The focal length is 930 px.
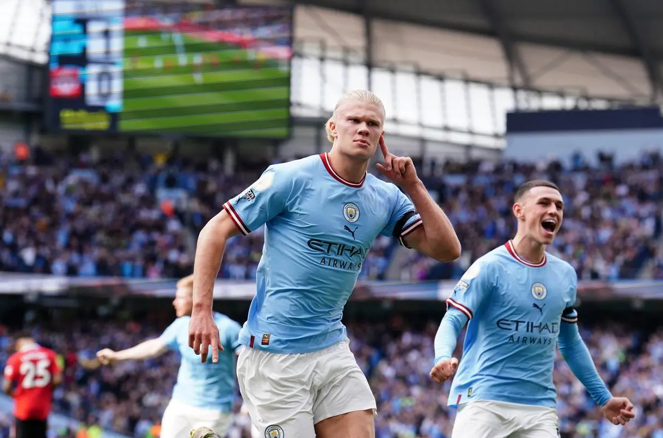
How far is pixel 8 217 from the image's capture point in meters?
29.4

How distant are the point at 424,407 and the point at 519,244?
51.3 feet

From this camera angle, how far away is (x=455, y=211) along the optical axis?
30.2 m

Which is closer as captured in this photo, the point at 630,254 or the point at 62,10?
the point at 630,254

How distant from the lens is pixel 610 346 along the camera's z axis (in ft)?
79.1

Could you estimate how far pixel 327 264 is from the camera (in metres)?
4.68

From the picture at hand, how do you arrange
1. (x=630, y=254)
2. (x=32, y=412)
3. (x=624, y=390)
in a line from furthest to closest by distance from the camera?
1. (x=630, y=254)
2. (x=624, y=390)
3. (x=32, y=412)

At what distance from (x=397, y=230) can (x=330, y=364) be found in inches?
32.7

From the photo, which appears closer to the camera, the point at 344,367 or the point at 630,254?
the point at 344,367

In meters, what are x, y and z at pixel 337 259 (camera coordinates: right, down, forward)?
(0.03, 0.20, 4.71)

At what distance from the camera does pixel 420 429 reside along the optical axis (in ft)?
66.6

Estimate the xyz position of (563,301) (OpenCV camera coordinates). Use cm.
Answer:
(152, 54, 608)

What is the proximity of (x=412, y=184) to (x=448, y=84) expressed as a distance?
112ft

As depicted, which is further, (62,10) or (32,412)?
(62,10)

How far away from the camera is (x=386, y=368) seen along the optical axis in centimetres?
2449

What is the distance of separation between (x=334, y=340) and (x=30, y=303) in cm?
2674

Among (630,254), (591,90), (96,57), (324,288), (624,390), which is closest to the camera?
(324,288)

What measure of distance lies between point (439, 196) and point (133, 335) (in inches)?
435

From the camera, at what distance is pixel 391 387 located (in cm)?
2304

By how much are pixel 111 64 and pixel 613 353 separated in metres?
18.6

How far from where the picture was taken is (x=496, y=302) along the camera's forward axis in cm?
598

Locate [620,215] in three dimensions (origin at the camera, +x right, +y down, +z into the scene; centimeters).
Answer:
(884, -12, 2836)

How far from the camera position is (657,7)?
32.3m
